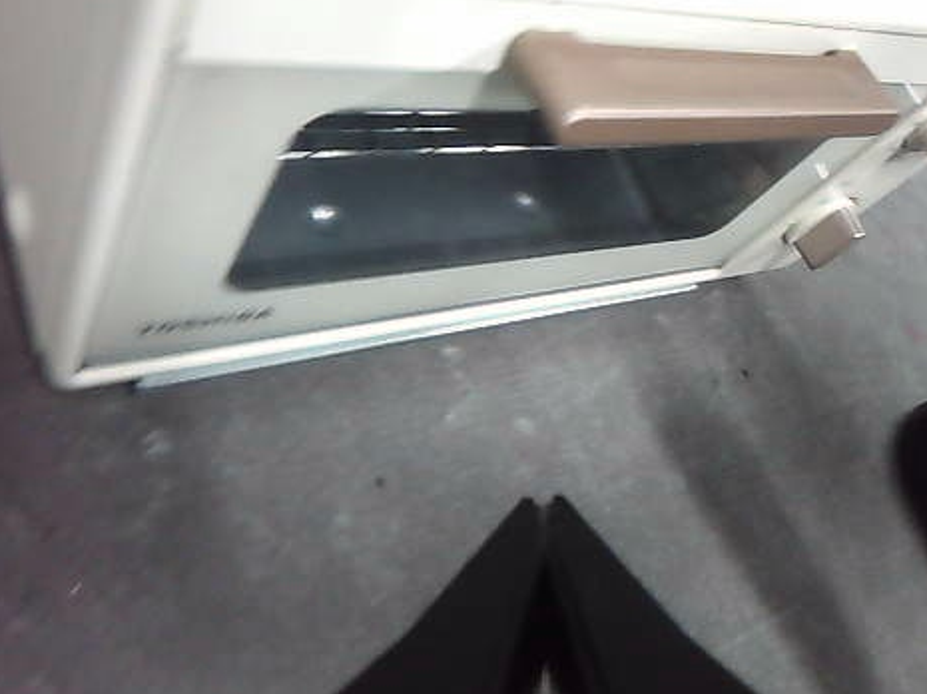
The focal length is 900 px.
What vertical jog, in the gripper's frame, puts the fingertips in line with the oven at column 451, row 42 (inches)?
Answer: Move the gripper 2.2 inches up.
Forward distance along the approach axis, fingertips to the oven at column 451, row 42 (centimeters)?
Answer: 10.6 centimeters.
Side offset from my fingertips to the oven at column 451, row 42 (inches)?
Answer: Approximately 0.9 inches to the left.
